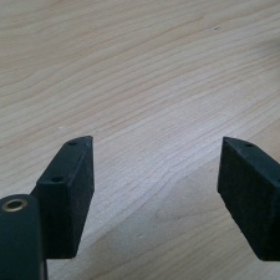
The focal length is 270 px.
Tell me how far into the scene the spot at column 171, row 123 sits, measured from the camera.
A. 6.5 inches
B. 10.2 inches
A. 6.5 inches
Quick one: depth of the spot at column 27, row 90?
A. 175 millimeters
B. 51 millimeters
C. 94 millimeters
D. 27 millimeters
A. 175 millimeters
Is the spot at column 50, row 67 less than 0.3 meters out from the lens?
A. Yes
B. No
A. Yes
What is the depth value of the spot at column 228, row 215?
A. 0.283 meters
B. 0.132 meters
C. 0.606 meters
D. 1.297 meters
B. 0.132 meters
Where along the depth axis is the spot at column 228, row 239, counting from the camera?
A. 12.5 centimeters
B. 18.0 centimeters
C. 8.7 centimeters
A. 12.5 centimeters
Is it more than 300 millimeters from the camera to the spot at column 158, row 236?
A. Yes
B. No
B. No
